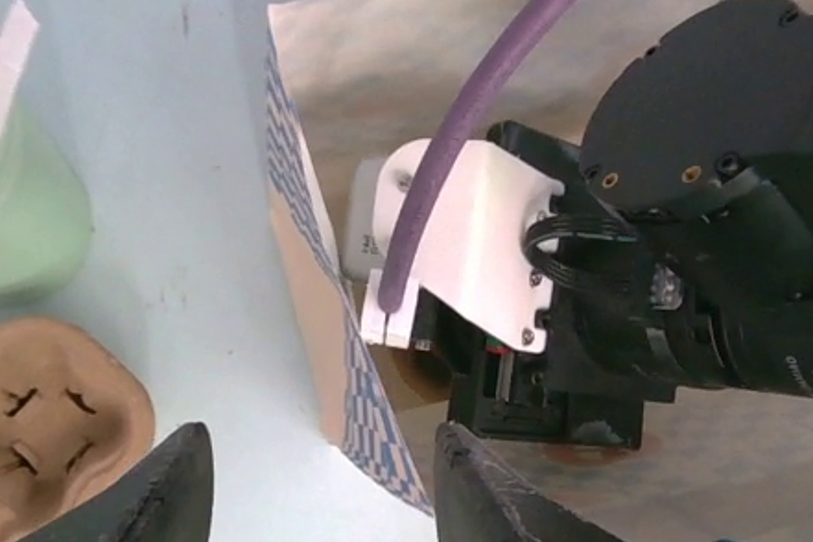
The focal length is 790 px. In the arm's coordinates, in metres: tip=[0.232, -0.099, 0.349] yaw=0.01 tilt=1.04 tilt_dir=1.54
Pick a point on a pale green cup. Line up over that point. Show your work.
Pale green cup: pixel (2, 249)
Spot straight below the gripper: (291, 459)
Offset right in the picture ≈ -0.144 m
Offset up in the picture ≈ 0.102 m
Picture right, in the arm's axes = (cos(yaw), sin(yaw)) = (cos(0.01), sin(0.01)) = (1.000, 0.010)
Picture up, in the arm's axes = (-sin(yaw), cos(yaw)) = (-0.010, 1.000)
Move = offset right · picture right + offset up · picture up = -0.144 · (1.000, 0.010) + 0.102 · (-0.010, 1.000) = (-0.145, 0.101) m
Target = tip + move = (0.232, -0.099) + (-0.145, 0.101) = (0.087, 0.002) m
Distance to move = √((-0.145)² + 0.101²) = 0.177 m
Already lined up (within 0.02 m)? 0.177 ≥ 0.02, so no
